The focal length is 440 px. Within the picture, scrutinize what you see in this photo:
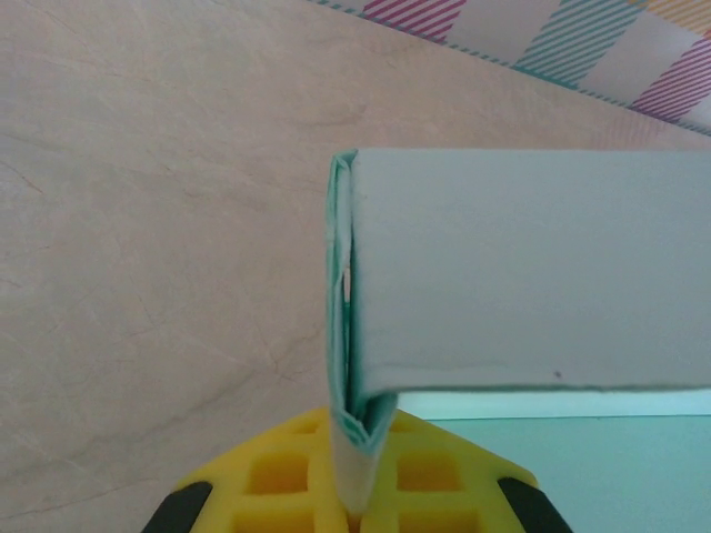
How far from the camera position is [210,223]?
0.212 m

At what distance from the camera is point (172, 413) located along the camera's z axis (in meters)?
0.163

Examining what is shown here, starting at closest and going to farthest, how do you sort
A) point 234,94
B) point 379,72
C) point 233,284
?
point 233,284 < point 234,94 < point 379,72

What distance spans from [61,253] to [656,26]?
555 millimetres

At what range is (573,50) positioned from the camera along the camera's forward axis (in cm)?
45.0

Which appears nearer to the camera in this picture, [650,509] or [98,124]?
[650,509]

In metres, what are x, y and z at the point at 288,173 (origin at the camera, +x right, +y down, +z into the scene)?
(-0.035, -0.053, 0.248)

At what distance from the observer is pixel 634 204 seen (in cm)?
5.9

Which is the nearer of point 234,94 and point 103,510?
point 103,510

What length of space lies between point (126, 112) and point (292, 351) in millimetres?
155

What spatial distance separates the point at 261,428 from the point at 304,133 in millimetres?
176

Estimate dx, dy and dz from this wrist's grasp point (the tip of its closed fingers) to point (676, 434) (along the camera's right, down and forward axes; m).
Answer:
(0.097, 0.015, 0.036)

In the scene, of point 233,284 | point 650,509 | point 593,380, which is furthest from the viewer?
point 233,284

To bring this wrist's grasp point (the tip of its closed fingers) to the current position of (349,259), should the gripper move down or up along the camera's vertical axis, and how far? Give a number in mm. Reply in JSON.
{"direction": "up", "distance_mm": 36}

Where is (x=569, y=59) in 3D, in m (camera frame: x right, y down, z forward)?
(0.234, -0.221, 0.458)

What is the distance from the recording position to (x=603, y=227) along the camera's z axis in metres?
0.057

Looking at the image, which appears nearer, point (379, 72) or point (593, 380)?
point (593, 380)

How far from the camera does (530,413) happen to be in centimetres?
12.4

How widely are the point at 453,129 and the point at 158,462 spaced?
0.291 meters

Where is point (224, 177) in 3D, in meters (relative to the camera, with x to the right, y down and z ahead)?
(-0.065, -0.048, 0.230)

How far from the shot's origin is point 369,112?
305 mm

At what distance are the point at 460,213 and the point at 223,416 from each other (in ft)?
0.473

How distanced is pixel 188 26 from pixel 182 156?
11.6 cm

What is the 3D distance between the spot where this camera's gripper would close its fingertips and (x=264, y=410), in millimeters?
94

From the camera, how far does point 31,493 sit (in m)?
0.137

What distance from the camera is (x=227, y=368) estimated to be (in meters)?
0.180

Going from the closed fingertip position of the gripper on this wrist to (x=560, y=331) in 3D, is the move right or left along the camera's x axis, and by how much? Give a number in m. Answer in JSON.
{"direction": "right", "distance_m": 0.022}
